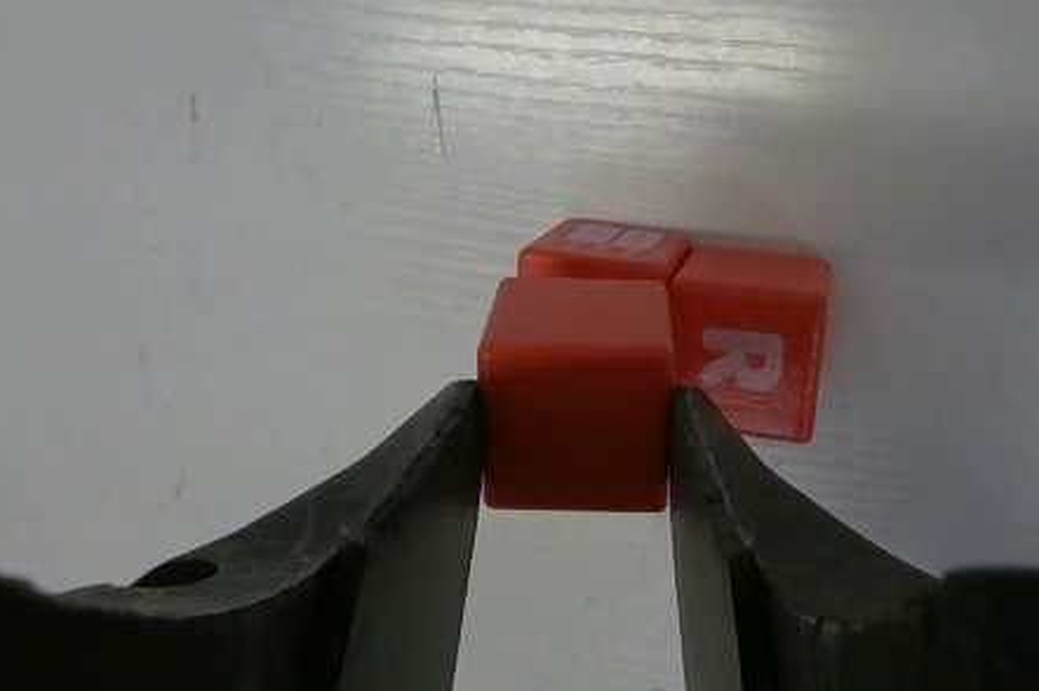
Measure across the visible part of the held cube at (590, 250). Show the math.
True size: about 3.2 cm
Opposite edges: (526, 246), (686, 256)
Size in the image = sqrt((686 - 526)^2 + (256 - 246)^2) = 160 px
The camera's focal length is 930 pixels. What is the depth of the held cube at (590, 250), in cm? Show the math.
Depth = focal length * true size / size in the image = 930 * 3.2 / 160 = 18.6 cm
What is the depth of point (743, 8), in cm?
18.4
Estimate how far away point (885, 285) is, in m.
0.192
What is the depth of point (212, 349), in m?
0.237
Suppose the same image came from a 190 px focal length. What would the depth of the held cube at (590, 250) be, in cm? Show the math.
Depth = focal length * true size / size in the image = 190 * 3.2 / 160 = 3.8 cm
